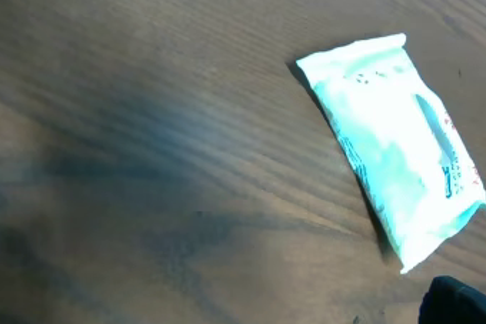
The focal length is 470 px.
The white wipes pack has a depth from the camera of 0.245 metres.
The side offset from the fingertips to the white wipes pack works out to 0.106 metres to the right.
